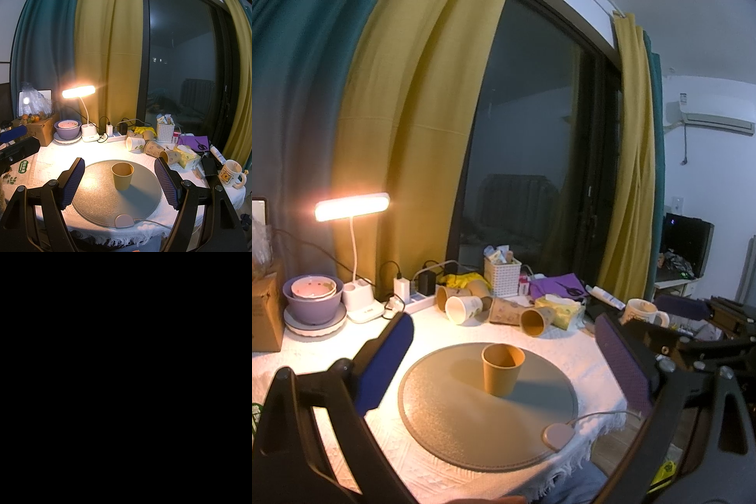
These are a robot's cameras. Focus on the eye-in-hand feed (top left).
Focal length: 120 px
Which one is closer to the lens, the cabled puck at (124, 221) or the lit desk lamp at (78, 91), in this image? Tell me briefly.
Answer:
The cabled puck is in front.
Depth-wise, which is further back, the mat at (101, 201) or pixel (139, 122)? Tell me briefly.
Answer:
Pixel (139, 122) sits farther back.
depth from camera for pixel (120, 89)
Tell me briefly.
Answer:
Looks like 65.6 cm.
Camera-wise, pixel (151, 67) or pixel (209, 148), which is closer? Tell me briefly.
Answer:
The closer one is pixel (209, 148).
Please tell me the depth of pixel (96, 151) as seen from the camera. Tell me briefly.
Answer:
Pixel (96, 151) sits about 58.7 cm away.
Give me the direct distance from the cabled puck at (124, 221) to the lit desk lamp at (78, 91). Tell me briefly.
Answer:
They're about 52.8 cm apart.
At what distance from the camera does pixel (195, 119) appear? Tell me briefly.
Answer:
That's 97.3 cm.
